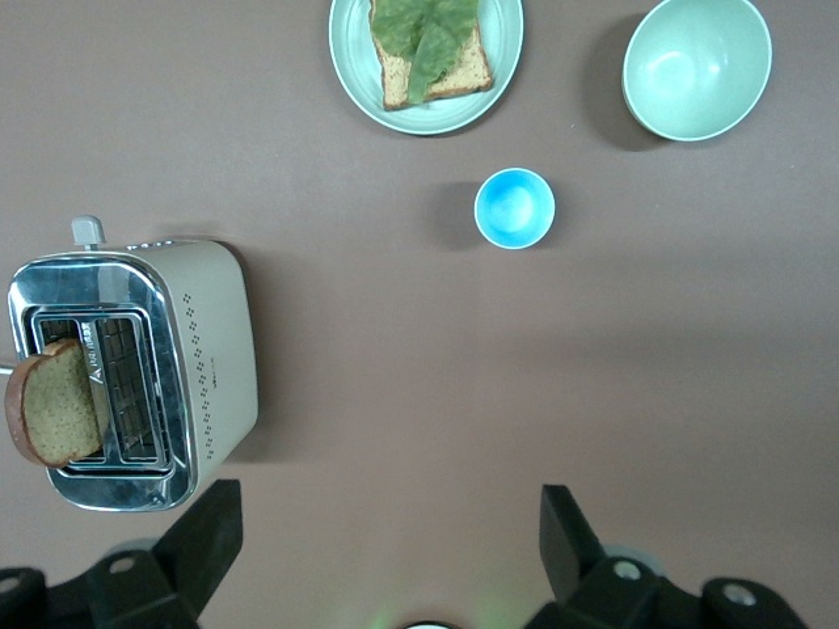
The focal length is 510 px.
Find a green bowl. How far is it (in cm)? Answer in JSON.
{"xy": [698, 62], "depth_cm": 51.3}
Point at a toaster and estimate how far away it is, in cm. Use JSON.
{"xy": [155, 311], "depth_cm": 43.8}
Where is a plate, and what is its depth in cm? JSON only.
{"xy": [354, 58], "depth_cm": 53.5}
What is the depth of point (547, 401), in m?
0.621
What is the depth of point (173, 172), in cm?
58.8
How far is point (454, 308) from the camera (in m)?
0.603
